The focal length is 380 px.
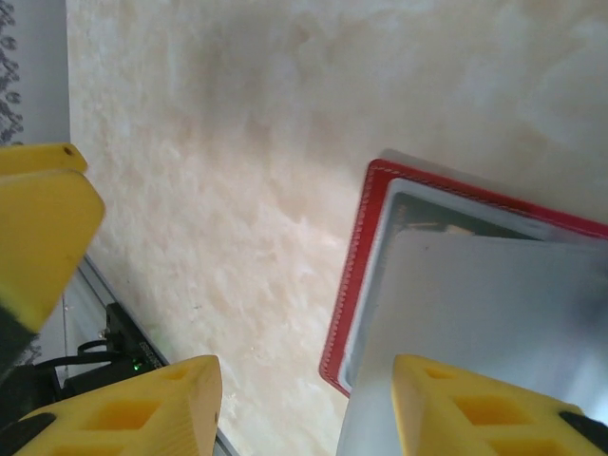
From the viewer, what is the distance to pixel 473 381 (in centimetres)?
7.4

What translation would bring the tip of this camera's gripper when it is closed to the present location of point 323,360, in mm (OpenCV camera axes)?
(9, 25, 83)

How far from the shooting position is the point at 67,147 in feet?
0.584

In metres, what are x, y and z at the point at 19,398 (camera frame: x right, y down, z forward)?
(-0.198, 0.116, 0.258)

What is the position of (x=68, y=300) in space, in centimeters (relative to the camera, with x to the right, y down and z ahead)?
(-34.7, 10.1, 54.6)

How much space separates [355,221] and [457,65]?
6.6cm

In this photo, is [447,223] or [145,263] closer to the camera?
[447,223]

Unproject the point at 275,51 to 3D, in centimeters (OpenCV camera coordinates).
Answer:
(-1.4, -8.7, 17.9)

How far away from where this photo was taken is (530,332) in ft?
0.349

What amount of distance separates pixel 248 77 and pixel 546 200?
0.496 ft

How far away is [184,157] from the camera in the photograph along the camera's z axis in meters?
0.254

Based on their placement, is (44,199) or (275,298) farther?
(275,298)

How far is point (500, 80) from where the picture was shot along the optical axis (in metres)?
0.113

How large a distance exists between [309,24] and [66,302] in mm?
567

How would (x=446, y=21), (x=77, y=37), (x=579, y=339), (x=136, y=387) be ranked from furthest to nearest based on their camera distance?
(x=77, y=37) → (x=446, y=21) → (x=579, y=339) → (x=136, y=387)

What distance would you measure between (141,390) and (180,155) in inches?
8.28

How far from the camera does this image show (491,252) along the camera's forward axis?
0.113 m

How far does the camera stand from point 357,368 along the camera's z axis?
16.0cm

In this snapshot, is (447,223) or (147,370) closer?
(447,223)

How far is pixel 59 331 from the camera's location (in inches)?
22.65

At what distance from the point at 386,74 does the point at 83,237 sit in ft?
0.378

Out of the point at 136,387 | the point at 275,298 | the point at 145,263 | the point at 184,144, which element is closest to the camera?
the point at 136,387

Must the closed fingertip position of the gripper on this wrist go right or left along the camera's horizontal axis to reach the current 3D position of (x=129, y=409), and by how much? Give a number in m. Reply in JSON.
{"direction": "left", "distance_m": 0.034}

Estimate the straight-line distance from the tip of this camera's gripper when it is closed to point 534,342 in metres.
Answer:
0.067

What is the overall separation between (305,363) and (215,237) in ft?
0.320

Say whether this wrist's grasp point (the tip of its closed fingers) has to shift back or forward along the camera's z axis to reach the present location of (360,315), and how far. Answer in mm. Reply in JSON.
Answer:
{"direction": "forward", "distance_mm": 63}

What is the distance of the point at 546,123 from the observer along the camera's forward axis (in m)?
0.106
